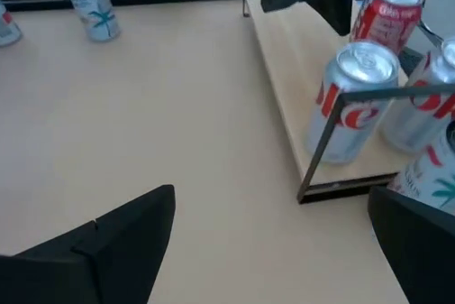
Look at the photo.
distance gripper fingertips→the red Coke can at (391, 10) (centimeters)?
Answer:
30.1 centimeters
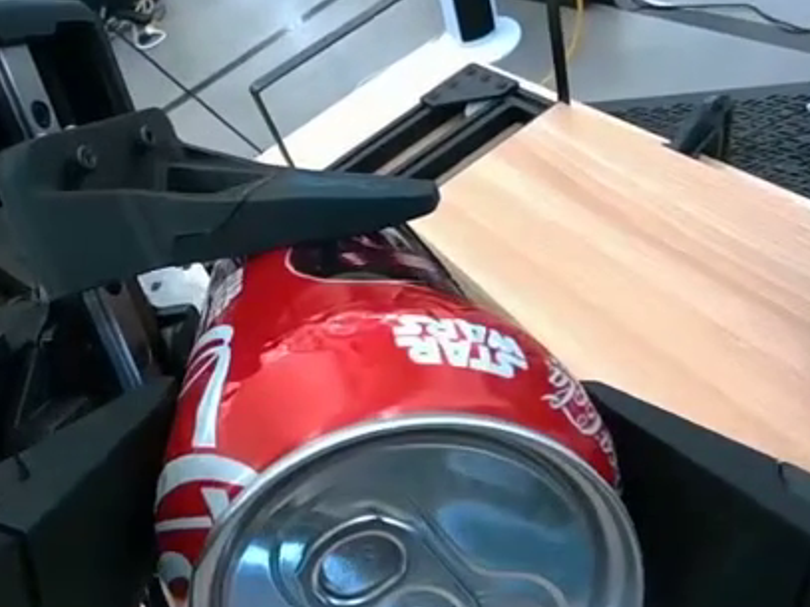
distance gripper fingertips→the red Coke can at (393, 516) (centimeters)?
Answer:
4.0 centimeters
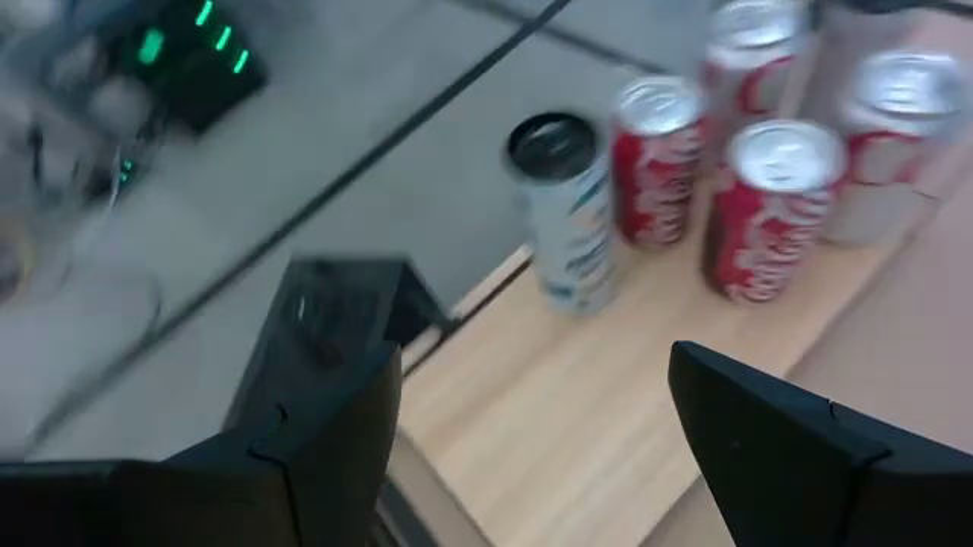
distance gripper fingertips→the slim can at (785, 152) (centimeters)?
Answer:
24.4 centimeters
